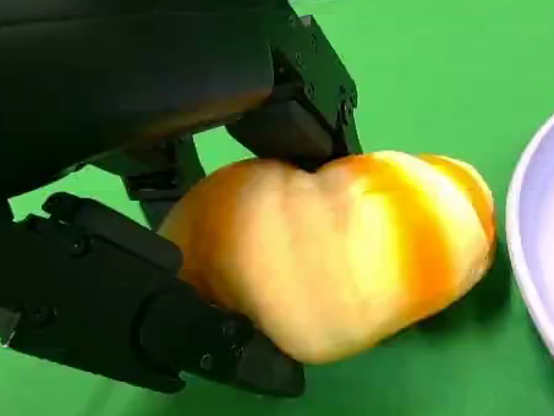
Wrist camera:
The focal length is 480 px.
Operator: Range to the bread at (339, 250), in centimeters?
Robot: 11.4 centimeters
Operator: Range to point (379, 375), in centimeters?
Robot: 13.1 centimeters
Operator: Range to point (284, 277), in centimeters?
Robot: 10.7 centimeters
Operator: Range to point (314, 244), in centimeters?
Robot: 11.4 centimeters
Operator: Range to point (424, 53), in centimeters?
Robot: 26.9 centimeters
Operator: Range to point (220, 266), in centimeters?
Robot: 11.0 centimeters
